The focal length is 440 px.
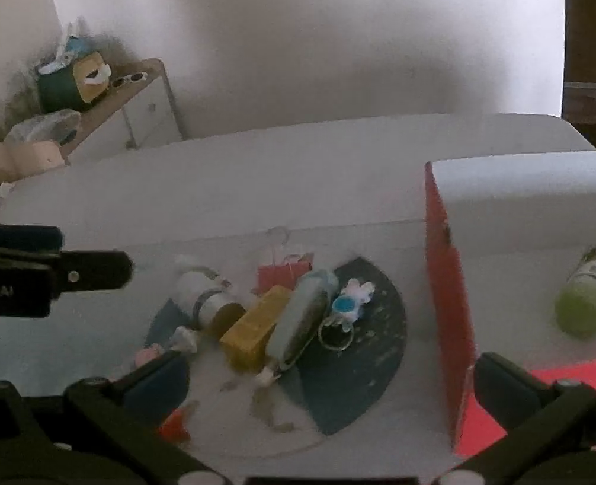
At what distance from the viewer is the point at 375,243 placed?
432 millimetres

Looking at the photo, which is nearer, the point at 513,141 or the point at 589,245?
the point at 589,245

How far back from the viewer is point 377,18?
1.111 meters

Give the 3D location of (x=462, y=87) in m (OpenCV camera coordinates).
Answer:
(0.486, -0.470, 1.206)

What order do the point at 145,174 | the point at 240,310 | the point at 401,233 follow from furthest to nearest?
the point at 145,174
the point at 401,233
the point at 240,310

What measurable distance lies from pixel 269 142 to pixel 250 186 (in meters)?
0.131

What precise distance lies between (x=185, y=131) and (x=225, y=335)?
3.818ft

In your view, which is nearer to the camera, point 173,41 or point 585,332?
point 585,332

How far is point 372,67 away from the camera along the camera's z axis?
120.5 cm

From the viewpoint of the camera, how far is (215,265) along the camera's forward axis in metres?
0.459

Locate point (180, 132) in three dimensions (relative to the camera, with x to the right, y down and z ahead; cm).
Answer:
(-38.4, -35.5, 137.1)

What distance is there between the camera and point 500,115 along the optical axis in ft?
2.016

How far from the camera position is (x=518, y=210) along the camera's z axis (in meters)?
0.364

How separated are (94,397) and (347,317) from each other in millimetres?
271

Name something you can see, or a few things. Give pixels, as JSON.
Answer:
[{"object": "red box", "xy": [568, 370]}]

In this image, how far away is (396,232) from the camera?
0.439 metres

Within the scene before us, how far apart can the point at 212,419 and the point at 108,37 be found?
4.202 ft

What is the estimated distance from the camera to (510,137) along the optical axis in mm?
556
